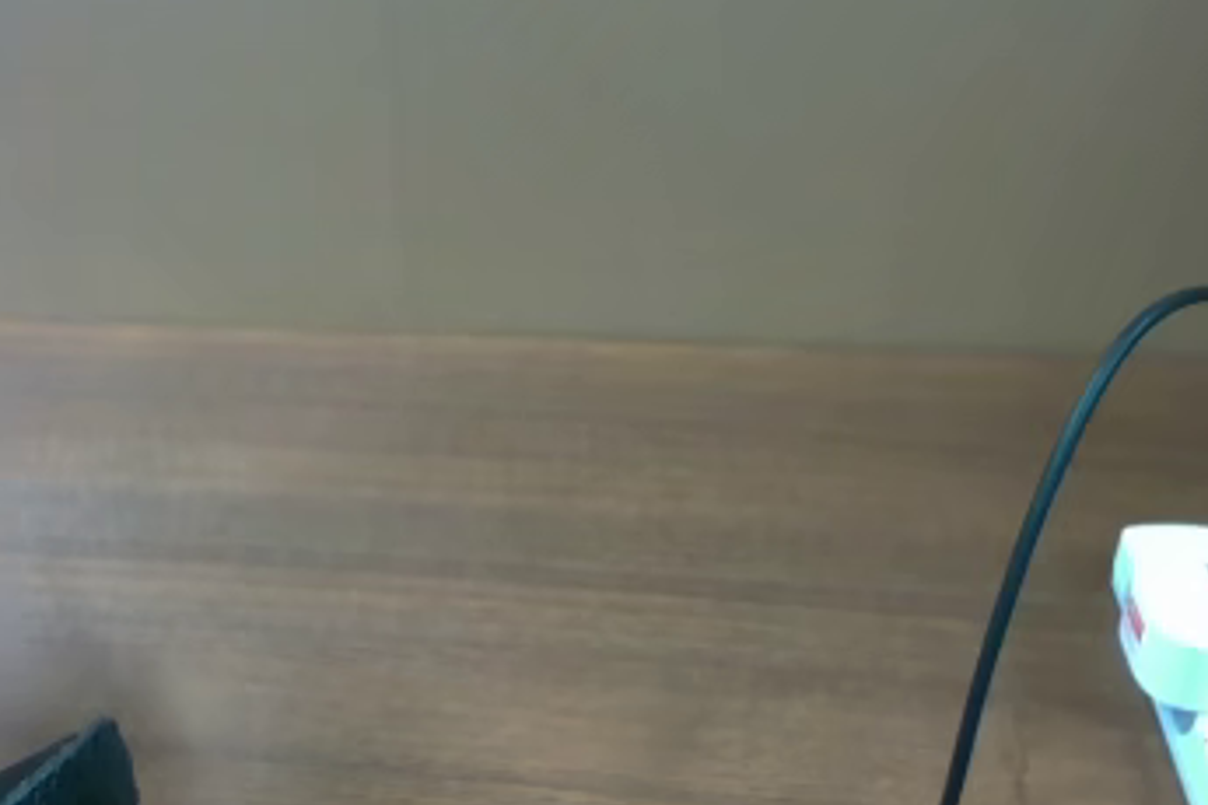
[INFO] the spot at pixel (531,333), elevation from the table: 0.0 centimetres
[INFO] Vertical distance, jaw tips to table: 18.7 centimetres
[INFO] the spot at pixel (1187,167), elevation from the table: 10.5 centimetres
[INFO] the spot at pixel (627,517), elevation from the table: 0.0 centimetres
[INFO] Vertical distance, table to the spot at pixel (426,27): 17.4 centimetres
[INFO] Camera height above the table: 25.9 centimetres
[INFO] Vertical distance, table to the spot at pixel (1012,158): 10.8 centimetres
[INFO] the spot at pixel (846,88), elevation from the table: 14.4 centimetres
